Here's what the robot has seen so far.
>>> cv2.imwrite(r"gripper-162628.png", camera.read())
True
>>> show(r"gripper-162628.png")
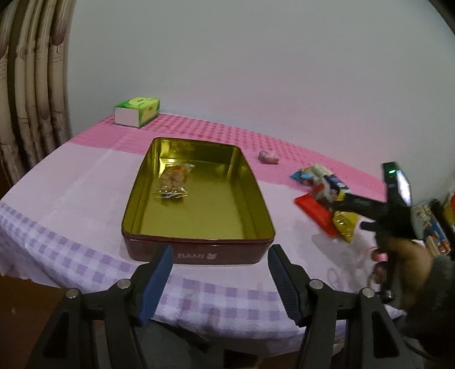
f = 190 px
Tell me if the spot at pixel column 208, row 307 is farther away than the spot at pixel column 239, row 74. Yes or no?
no
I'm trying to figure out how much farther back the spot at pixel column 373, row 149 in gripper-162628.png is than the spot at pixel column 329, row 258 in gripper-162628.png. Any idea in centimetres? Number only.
35.4
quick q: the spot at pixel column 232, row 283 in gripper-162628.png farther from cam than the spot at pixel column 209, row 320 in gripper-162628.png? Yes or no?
yes
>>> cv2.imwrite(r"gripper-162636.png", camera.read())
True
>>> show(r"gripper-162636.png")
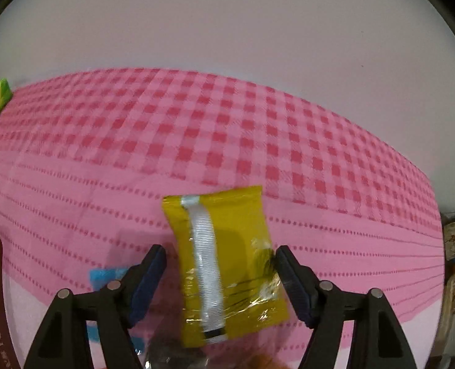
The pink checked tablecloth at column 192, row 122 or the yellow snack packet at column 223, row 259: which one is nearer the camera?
yellow snack packet
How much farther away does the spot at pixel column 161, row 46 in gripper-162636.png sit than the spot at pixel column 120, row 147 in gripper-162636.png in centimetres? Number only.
3.7
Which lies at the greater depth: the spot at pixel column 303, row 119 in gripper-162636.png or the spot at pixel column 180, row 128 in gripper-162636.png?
spot at pixel column 303, row 119 in gripper-162636.png
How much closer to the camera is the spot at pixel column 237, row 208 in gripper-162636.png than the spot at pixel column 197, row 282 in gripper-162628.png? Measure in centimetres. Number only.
8.0
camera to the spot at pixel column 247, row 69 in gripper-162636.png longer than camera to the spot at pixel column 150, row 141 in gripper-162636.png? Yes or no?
yes
